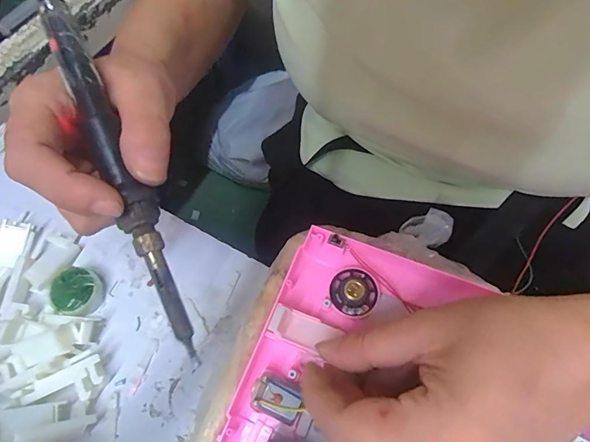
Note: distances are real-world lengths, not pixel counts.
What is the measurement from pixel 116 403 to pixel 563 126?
0.294 m

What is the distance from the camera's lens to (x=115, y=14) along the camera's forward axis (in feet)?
1.441

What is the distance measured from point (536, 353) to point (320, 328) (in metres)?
0.107

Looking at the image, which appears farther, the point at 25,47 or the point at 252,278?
the point at 25,47

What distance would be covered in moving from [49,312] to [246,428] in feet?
0.525

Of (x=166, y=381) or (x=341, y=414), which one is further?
(x=166, y=381)

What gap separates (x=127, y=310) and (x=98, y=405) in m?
0.061

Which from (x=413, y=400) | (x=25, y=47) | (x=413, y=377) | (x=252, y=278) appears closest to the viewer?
(x=413, y=400)

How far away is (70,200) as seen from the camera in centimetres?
15.5

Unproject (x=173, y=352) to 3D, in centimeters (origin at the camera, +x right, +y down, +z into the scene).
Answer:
(-8.2, 8.9, 26.4)

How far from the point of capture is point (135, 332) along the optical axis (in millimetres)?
269

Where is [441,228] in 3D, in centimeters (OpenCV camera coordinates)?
(10.2, 0.5, 28.2)

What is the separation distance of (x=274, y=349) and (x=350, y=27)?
183mm

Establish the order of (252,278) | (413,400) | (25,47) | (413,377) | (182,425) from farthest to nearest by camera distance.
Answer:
(25,47) > (252,278) > (182,425) > (413,377) > (413,400)

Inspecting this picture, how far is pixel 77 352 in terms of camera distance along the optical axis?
0.250 metres

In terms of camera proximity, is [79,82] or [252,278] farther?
[252,278]

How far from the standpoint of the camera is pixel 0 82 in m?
0.365

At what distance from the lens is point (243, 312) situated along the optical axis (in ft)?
0.883

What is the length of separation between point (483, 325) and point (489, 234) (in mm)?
179

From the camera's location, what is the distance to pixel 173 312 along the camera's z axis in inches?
6.89

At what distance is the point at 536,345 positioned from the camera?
0.157m

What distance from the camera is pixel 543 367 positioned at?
155mm

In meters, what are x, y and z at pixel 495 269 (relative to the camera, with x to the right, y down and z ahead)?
(0.157, 0.038, 0.319)
